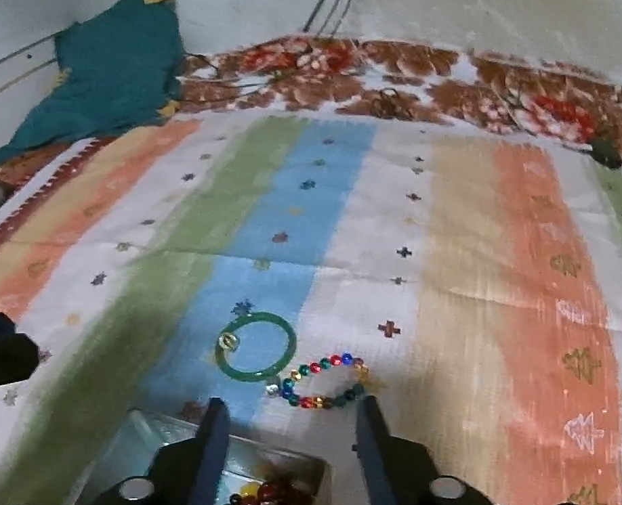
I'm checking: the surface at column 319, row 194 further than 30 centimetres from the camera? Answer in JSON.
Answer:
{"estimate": true}
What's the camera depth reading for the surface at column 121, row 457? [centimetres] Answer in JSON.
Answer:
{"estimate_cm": 23.4}
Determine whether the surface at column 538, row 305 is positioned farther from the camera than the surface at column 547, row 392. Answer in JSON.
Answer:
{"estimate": true}
